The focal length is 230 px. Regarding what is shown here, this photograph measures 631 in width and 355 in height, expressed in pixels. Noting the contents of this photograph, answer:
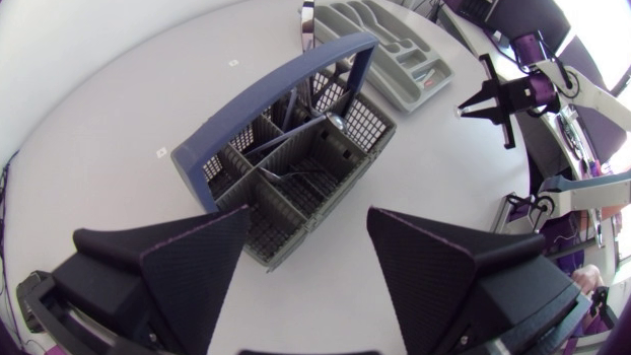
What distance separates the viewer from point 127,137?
12.19 inches

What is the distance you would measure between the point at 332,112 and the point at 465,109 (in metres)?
0.242

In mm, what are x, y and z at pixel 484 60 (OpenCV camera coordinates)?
(288, -189, 272)

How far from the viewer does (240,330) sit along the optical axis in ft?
0.814

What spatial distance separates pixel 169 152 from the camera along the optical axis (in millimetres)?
319

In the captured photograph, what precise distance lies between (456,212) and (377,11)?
0.601 m

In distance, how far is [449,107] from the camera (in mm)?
483

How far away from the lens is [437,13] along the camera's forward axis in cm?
99.1

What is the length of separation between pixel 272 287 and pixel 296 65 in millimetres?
267

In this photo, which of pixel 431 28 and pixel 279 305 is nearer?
pixel 279 305

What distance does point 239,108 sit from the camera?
0.122 m

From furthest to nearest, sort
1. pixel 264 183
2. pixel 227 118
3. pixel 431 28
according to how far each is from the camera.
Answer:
pixel 431 28
pixel 264 183
pixel 227 118

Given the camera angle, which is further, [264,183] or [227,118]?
[264,183]

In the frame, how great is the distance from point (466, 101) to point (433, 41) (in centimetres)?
48.5

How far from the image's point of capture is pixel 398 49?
1.529ft

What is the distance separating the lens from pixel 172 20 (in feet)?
1.398

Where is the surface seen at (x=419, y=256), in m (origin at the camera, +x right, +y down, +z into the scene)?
(0.033, 0.026, 0.066)

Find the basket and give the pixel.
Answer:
(288, 161)
